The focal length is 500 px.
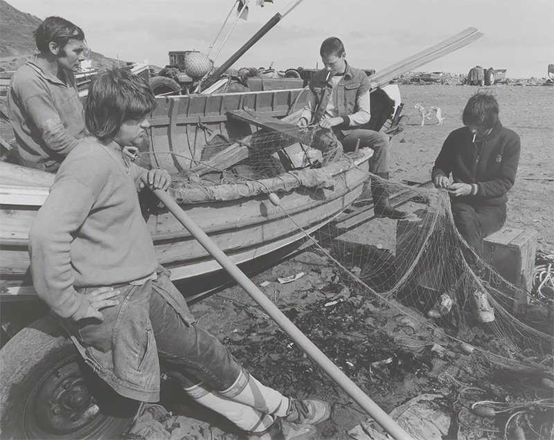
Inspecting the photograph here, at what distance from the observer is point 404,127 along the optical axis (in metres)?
14.9

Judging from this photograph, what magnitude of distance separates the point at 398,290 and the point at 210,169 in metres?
2.40

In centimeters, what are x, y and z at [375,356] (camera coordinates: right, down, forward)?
(76, 105, 383)

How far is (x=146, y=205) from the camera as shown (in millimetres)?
3508

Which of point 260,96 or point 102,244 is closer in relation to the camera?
point 102,244

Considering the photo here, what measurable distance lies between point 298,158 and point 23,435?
4.82 metres

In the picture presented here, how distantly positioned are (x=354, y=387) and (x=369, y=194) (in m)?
5.24

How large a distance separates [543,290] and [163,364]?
12.1ft

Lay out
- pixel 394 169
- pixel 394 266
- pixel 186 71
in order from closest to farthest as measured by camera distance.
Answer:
pixel 394 266
pixel 186 71
pixel 394 169

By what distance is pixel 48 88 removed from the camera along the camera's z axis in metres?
3.46

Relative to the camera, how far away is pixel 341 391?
346cm

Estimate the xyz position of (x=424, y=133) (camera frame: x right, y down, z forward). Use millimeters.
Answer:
(4101, -2403, 13875)

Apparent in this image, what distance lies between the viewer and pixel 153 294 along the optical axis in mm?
2500

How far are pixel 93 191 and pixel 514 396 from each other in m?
2.99

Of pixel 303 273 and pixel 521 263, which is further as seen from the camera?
pixel 303 273

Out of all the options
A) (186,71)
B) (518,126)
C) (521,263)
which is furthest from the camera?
(518,126)

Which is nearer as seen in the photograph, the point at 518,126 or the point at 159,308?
the point at 159,308

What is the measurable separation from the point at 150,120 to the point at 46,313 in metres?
3.90

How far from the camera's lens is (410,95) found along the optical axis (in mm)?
24281

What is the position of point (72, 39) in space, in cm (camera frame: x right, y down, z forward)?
(-142, -125, 346)

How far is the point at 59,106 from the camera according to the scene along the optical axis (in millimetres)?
3580

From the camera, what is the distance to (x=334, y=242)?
607cm

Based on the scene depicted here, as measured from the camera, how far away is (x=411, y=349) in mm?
3967
